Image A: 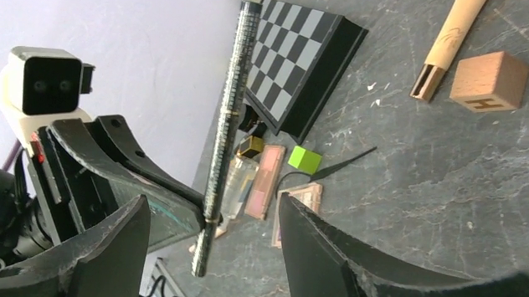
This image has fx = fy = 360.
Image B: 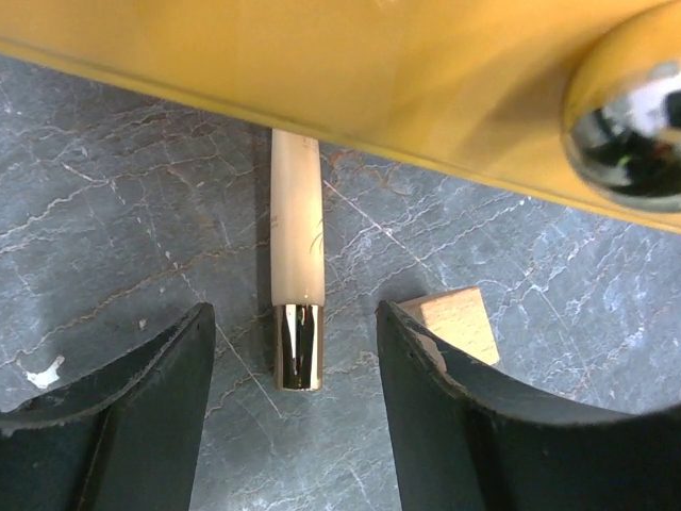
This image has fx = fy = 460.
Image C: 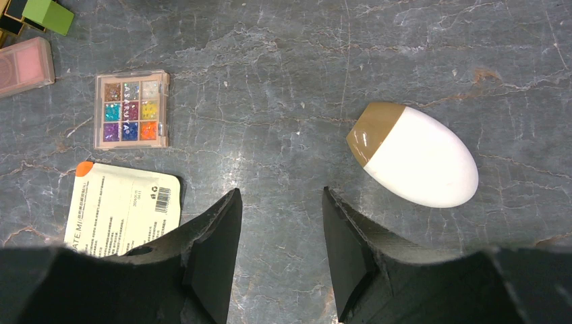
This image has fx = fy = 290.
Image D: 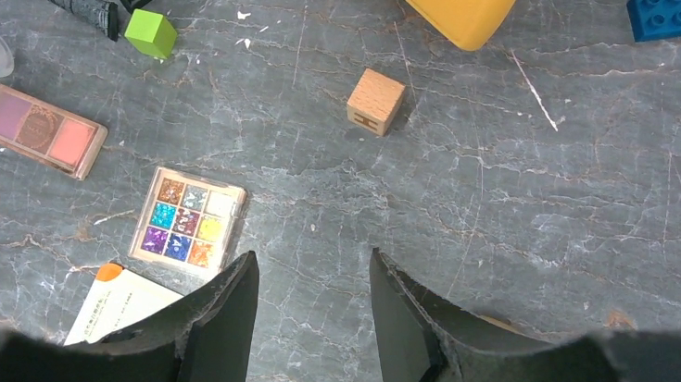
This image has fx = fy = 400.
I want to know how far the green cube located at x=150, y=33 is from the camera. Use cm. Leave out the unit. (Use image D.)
30.1
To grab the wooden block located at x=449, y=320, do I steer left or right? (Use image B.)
right
